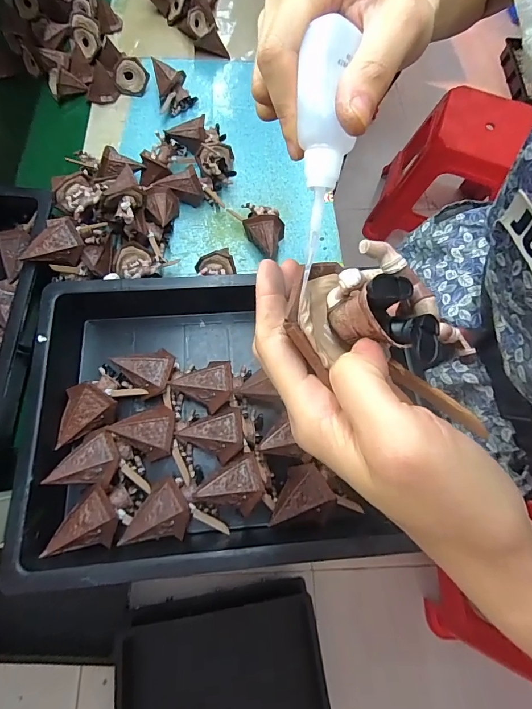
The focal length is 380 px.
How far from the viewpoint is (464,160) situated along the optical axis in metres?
1.02

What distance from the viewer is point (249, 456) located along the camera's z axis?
478 millimetres

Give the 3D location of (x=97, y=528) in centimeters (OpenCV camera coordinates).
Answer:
(-18.0, 17.5, 43.8)

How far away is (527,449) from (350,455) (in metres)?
0.36

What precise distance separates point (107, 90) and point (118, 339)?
1.647 ft

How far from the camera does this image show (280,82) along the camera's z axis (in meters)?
0.14

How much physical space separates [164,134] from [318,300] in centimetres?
53.9

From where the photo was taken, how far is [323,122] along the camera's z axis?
14.1 cm

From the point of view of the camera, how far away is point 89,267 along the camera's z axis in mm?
493

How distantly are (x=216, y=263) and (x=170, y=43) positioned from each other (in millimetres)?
560

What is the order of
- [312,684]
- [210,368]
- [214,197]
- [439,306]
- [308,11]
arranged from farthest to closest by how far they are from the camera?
1. [312,684]
2. [214,197]
3. [210,368]
4. [439,306]
5. [308,11]

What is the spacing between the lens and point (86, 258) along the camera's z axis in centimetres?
49.9

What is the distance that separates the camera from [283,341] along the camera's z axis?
0.18 m

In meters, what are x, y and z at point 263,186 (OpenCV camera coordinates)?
(-0.007, -0.298, 0.620)

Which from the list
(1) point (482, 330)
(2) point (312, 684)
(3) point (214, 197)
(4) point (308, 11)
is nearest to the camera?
(4) point (308, 11)

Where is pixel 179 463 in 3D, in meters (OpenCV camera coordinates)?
(-0.106, 0.122, 0.486)

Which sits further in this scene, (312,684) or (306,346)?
(312,684)

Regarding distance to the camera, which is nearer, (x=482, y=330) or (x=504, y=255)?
(x=504, y=255)

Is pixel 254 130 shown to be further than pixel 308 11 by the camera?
Yes

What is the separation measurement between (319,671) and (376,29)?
1307mm

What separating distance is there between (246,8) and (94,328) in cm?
80.6

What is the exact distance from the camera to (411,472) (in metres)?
0.13

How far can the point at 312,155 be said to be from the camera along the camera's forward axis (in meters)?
0.15
